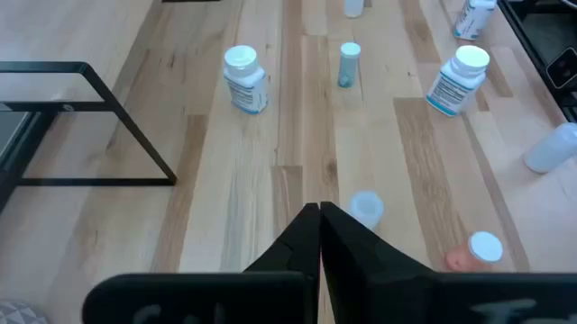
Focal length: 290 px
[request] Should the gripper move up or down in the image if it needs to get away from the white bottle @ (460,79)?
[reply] down
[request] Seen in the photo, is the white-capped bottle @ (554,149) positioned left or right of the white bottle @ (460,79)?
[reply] right
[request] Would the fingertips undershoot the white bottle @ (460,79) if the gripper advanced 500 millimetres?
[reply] No
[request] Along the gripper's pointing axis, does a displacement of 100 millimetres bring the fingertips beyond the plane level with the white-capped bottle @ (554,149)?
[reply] No
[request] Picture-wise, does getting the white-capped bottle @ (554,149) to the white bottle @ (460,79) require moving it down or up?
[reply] up
